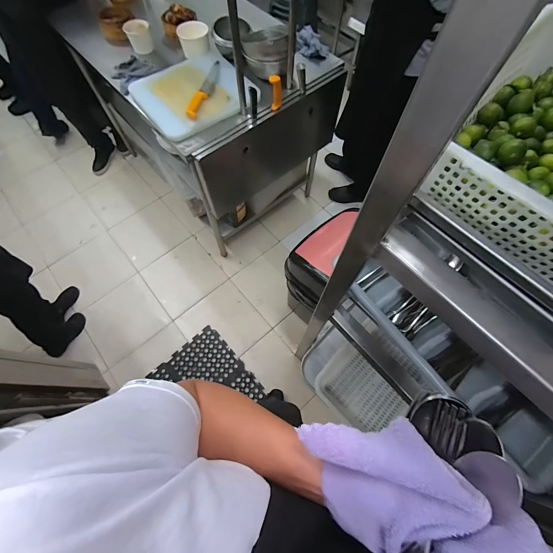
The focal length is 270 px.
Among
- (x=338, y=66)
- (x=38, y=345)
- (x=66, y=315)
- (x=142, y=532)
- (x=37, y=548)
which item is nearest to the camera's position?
(x=37, y=548)

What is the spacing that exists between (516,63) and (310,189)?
1506 millimetres

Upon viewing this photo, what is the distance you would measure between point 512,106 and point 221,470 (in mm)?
553

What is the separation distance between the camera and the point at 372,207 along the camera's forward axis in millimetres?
305

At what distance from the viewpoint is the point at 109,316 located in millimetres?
1573

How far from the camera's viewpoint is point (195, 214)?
1.55 m

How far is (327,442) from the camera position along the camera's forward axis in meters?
0.27

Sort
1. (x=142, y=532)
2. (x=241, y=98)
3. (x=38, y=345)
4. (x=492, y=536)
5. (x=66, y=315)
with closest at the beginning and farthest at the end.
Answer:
(x=142, y=532)
(x=492, y=536)
(x=241, y=98)
(x=38, y=345)
(x=66, y=315)

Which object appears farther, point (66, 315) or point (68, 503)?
point (66, 315)

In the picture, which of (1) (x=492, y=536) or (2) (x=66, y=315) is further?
(2) (x=66, y=315)

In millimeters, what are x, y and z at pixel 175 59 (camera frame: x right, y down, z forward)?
(-442, -948, 1188)

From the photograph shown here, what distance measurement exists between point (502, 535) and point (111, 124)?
249.1 centimetres

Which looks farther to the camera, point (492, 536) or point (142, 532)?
point (492, 536)

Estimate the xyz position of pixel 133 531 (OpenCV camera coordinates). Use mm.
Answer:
(-78, 139, 148)

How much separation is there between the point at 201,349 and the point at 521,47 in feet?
4.96

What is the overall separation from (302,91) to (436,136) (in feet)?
3.44

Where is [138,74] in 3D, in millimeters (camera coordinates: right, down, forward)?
(-533, -778, 1046)

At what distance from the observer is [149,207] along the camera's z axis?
1.78 meters

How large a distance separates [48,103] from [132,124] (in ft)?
3.67

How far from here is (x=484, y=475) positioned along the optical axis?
22.6 centimetres

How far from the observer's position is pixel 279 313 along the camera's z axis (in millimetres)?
1566

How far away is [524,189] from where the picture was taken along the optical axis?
0.773ft

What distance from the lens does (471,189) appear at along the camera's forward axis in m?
0.28
